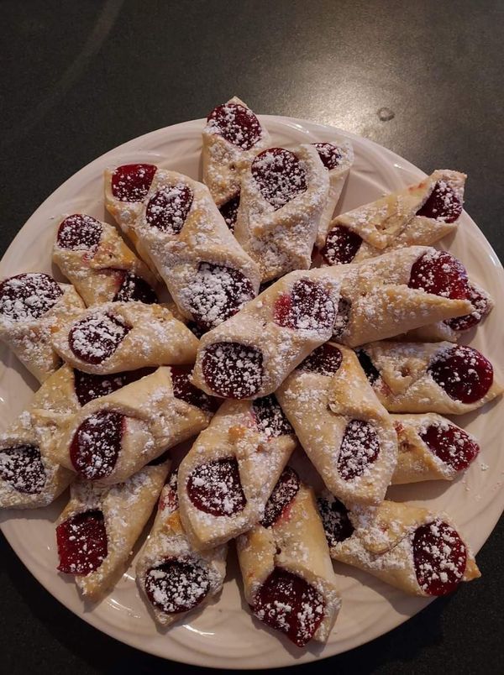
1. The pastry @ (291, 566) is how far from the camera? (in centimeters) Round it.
37 cm.
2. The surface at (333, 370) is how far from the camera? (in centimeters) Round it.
38 cm.
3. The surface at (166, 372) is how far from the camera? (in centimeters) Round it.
39 cm.
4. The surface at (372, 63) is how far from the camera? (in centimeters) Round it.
49 cm.
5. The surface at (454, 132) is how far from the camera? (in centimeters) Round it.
48 cm.
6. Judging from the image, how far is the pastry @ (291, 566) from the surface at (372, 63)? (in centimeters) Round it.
28 cm.
